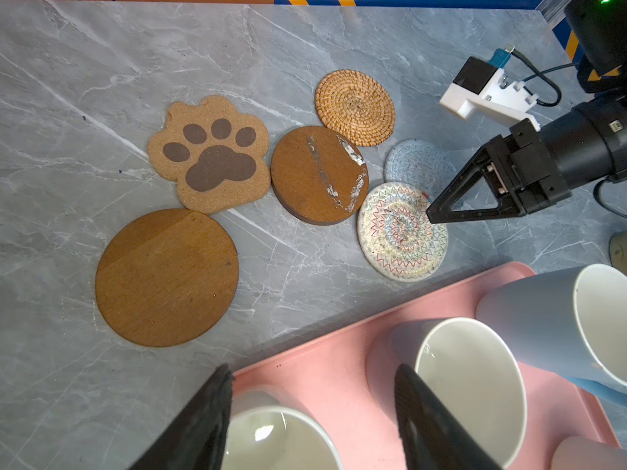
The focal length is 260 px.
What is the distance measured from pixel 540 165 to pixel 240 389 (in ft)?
0.938

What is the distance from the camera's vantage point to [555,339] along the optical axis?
0.205 metres

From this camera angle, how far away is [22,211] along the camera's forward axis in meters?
0.219

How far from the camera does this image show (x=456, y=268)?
12.05 inches

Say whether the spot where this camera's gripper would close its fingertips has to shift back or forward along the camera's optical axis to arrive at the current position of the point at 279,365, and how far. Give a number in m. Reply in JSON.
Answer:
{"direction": "forward", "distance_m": 0.136}

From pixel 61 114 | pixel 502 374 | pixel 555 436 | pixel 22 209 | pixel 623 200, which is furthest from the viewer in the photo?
pixel 623 200

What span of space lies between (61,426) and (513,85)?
451mm

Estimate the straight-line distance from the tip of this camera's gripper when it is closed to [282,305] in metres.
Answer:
0.157

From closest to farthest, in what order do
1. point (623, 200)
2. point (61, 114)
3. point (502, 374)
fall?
point (502, 374), point (61, 114), point (623, 200)

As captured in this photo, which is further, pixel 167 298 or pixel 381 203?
pixel 381 203

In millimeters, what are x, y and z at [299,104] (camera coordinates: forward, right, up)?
(318, -17, 149)

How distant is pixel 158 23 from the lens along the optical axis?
302 millimetres

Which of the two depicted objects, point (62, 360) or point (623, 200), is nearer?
point (62, 360)

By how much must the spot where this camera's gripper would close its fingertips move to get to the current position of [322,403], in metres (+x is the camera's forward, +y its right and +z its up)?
(0.136, 0.009, -0.087)

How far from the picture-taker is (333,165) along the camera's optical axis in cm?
29.0

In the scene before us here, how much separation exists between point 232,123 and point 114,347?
220 mm

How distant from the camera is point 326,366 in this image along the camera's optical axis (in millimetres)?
240

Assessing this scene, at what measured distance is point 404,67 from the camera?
1.243 feet

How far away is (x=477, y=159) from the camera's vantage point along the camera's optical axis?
249 millimetres

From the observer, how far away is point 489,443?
18.3cm

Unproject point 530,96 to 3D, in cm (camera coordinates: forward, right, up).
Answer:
(23.9, 19.9, 11.9)

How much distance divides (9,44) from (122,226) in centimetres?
21.1

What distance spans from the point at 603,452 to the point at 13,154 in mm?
576

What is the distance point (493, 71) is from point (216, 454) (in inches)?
12.67

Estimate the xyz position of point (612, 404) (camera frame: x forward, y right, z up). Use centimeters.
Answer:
(30.5, 34.3, -18.1)

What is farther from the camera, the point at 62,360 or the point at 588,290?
the point at 588,290

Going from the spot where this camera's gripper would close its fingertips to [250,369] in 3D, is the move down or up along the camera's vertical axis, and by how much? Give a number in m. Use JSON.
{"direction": "down", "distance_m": 0.053}
